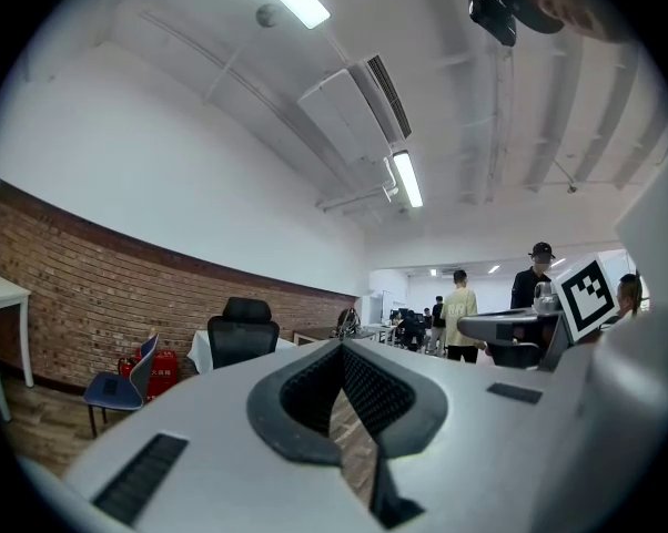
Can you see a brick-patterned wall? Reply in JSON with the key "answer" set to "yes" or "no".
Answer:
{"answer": "yes"}
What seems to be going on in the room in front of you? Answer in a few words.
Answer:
People standing and working in an office
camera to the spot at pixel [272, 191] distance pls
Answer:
1.91m
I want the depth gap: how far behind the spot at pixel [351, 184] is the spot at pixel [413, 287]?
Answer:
4.12m
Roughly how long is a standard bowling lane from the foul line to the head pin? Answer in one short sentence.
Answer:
It is about 18 metres, or 60 feet, long.
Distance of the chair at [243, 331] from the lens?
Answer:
1.06m
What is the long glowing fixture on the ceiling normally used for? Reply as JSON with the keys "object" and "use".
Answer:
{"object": "ceiling light", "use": "lighting up the room"}
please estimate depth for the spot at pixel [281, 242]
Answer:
2.04m
